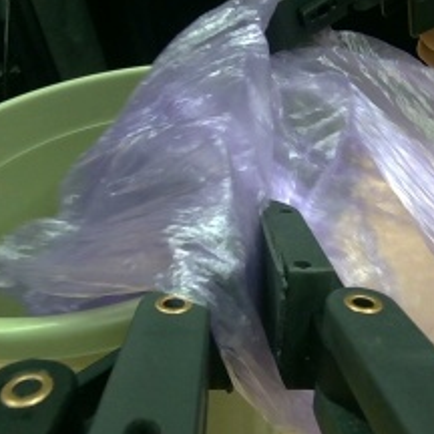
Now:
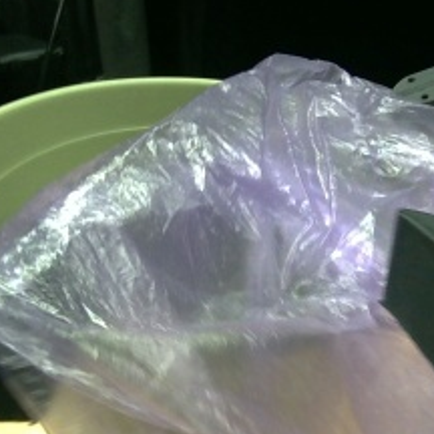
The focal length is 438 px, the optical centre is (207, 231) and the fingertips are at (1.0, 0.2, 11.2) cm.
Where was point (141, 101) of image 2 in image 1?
[82, 100]
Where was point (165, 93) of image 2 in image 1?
[104, 88]
